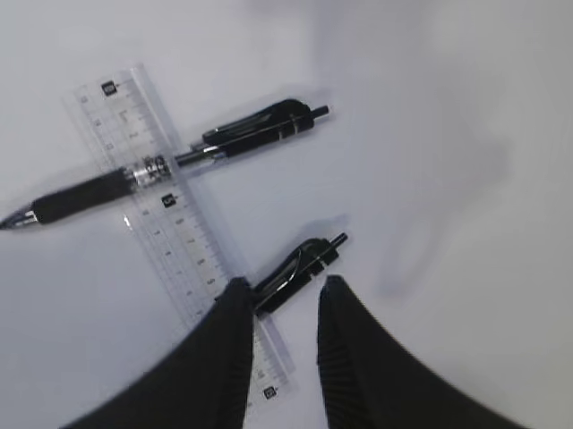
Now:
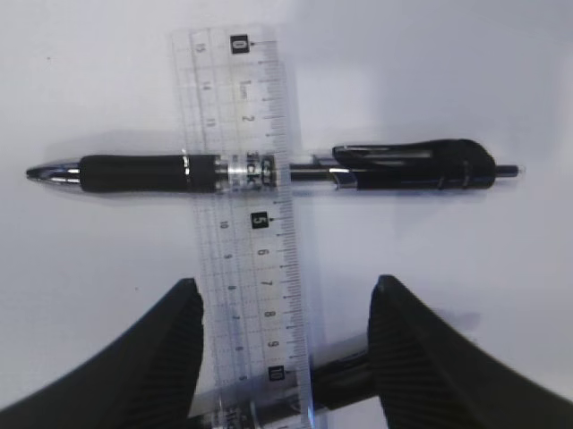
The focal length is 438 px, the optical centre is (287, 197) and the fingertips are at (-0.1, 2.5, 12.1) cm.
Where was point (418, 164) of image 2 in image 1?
[263, 126]
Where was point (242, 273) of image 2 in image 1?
[171, 240]
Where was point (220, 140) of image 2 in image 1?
[121, 156]
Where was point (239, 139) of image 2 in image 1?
[133, 151]
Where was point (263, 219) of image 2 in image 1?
[171, 199]
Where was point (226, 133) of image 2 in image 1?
[123, 150]
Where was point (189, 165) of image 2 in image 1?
[107, 181]
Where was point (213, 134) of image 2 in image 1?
[114, 154]
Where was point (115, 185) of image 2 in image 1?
[62, 212]
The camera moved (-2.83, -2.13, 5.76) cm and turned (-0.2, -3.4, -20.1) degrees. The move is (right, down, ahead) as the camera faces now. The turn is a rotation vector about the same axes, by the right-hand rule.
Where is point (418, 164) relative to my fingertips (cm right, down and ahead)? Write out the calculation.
Match in image 1: (263, 126)
Lens distortion: small
With the camera's turn undone = (263, 126) rotated by (0.2, 3.4, 20.1) degrees = (315, 125)
Parallax in x = 315 - 418 = -103 px
Pixels from centre = 315 - 287 = 28 px
Depth = (focal length * move right - pixels from centre * move ahead) / parallax = (438 * (-2.83) - 28 * 5.76) / (-103) = (-1239.54 - 161.28) / (-103) = -1400.82 / (-103) = 13.6 cm
Right of the camera = (x - centre x) * depth / focal length = (418 - 287) * 13.6 / 438 = 4.1 cm
Down from the camera = (y - centre y) * depth / focal length = (164 - 197) * 13.6 / 438 = -1.0 cm
Offset = (right, down, depth) - fingertips = (4.1, -1.0, 13.6) - (-0.1, 2.5, 12.1) = (4.2, -3.5, 1.5) cm
Between the fingers? no
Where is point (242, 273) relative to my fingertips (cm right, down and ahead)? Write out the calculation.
Match in image 1: (171, 240)
Lens distortion: small
With the camera's turn undone = (171, 240) rotated by (0.2, 3.4, 20.1) degrees = (191, 200)
Parallax in y = 200 - 273 = -73 px
Pixels from centre = 200 - 197 = 3 px
Depth = (focal length * move down - pixels from centre * move ahead) / parallax = (438 * (-2.13) - 3 * 5.76) / (-73) = (-932.94 - 17.28) / (-73) = -950.22 / (-73) = 13.0 cm
Right of the camera = (x - centre x) * depth / focal length = (242 - 287) * 13.0 / 438 = -1.3 cm
Down from the camera = (y - centre y) * depth / focal length = (273 - 197) * 13.0 / 438 = 2.3 cm
Offset = (right, down, depth) - fingertips = (-1.3, 2.3, 13.0) - (-0.1, 2.5, 12.1) = (-1.2, -0.2, 0.9) cm
Between the fingers? maybe
